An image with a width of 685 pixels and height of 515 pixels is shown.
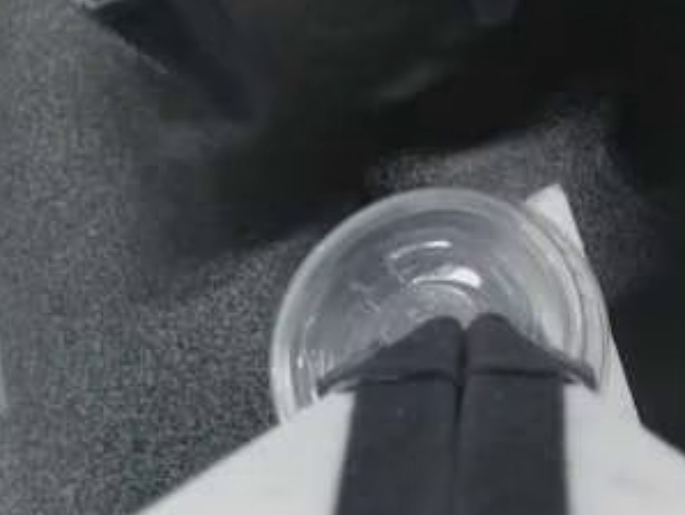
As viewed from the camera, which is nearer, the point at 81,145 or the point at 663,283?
the point at 663,283

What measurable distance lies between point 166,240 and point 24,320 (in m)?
0.029

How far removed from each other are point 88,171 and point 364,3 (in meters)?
0.057

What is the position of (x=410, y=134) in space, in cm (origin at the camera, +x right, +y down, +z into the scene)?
(1.1, -2.0, 23.8)

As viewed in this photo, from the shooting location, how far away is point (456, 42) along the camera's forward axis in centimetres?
24.0

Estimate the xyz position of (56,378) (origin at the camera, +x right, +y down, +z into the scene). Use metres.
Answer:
(-0.048, 0.020, 0.249)

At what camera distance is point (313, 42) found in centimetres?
25.1

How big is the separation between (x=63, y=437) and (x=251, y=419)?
0.035m

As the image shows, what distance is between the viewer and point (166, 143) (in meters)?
0.257

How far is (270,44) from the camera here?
0.255 m

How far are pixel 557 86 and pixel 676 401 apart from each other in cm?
5.5

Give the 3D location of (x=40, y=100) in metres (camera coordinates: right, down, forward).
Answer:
(-0.054, -0.028, 0.272)

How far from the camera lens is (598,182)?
22.1 centimetres

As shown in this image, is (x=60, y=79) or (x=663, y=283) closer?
(x=663, y=283)

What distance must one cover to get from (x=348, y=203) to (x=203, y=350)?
0.110 feet

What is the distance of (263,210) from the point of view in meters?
0.244

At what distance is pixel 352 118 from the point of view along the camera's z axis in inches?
9.57

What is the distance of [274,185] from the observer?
0.245m

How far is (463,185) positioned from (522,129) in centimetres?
1.3

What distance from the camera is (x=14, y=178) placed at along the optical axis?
0.268 m
